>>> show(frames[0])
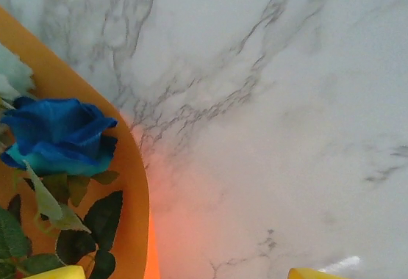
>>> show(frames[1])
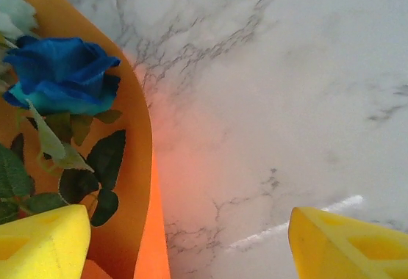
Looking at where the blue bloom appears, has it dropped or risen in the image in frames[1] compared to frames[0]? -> Risen
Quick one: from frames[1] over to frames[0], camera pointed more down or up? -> Up
